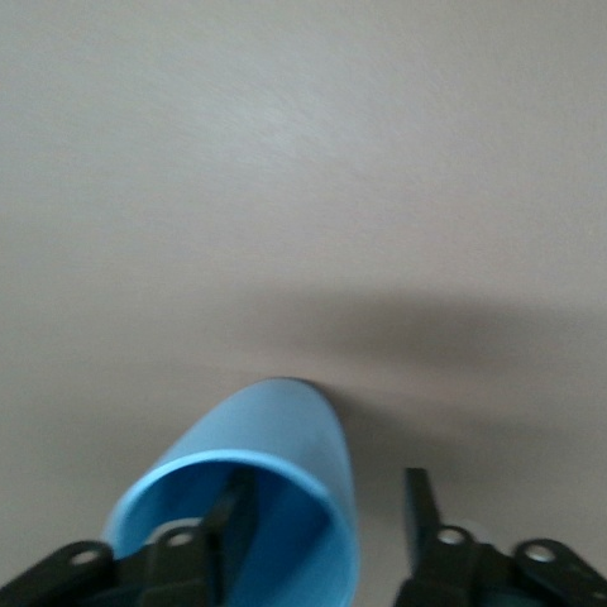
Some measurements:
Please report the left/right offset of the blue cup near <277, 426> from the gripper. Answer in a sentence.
It comes to 19 mm to the left.
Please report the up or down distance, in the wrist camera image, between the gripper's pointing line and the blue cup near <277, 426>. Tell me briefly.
Around 19 mm up, I think.
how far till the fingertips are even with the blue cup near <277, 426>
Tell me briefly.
Looks like 12 mm.
